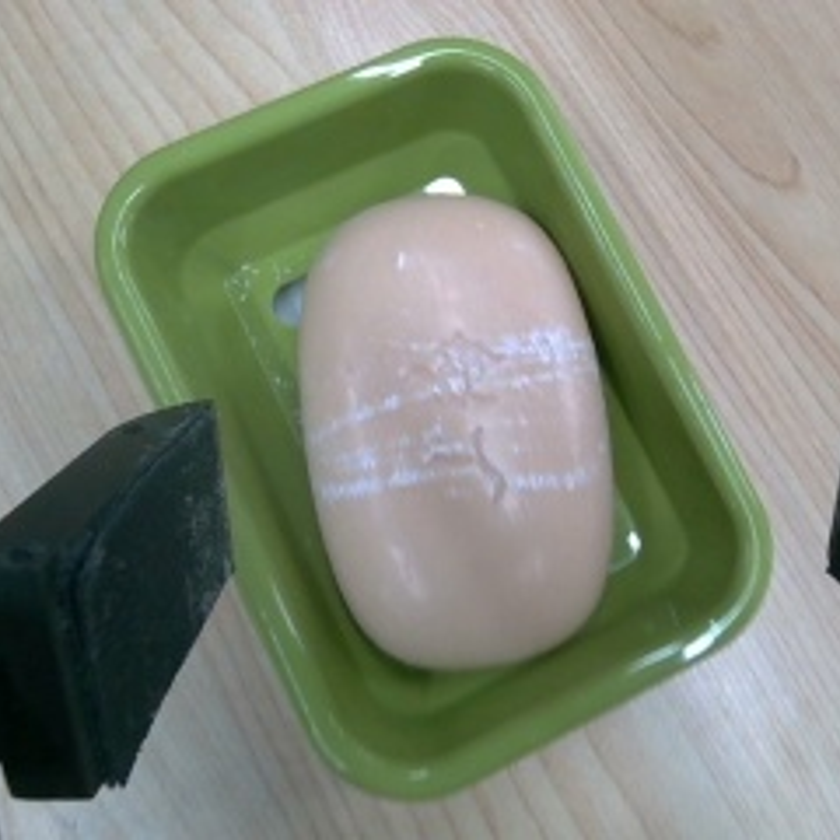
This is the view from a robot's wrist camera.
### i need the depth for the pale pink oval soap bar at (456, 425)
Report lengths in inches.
It's roughly 5.3 inches from the lens.

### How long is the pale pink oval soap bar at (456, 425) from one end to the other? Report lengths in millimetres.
It's 88 millimetres long.

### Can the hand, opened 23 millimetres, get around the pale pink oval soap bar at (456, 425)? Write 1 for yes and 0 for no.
0

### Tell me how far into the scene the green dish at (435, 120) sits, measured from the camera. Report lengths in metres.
Approximately 0.166 metres.

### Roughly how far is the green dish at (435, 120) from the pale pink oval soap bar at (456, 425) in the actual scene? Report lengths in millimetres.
It comes to 74 millimetres.

